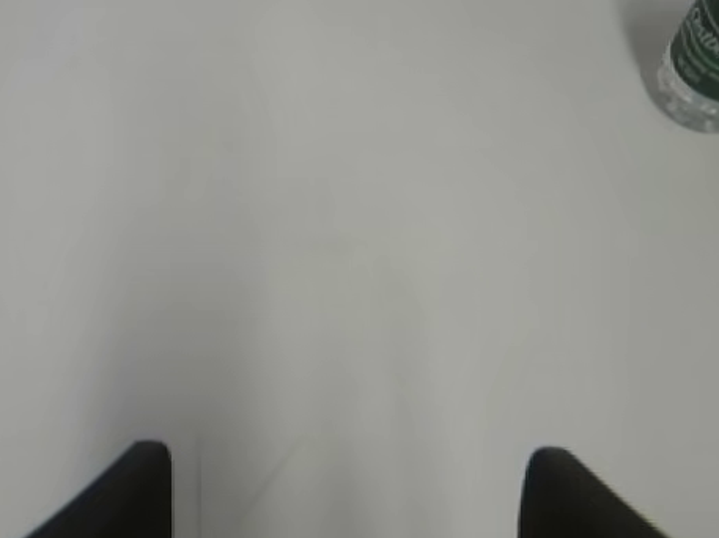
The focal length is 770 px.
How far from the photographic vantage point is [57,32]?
1.571ft

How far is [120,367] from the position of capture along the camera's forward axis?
36.2 centimetres

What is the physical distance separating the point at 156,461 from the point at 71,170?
1.147 ft

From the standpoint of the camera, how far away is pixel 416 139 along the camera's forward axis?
0.435 meters

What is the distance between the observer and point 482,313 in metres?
0.374

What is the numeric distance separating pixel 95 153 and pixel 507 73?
0.244 metres

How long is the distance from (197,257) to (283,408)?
0.095m

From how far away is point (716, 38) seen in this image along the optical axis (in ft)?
1.293

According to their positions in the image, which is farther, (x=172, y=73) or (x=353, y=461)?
(x=172, y=73)

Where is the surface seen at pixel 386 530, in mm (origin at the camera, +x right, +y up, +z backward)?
(11, -108, -319)

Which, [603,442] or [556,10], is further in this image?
[556,10]

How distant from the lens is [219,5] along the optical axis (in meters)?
0.491

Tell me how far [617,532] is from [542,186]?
1.112ft

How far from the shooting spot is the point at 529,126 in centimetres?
44.1

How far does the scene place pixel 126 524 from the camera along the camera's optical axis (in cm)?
9.5

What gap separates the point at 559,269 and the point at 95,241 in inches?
9.33

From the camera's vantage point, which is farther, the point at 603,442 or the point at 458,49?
the point at 458,49

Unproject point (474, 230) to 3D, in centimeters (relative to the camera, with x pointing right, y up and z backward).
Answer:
(5.9, 2.0, -40.0)

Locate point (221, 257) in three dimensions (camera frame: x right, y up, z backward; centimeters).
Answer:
(-7.1, 0.6, -39.3)

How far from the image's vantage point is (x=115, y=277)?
38.8 centimetres

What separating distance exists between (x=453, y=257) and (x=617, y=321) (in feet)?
0.273
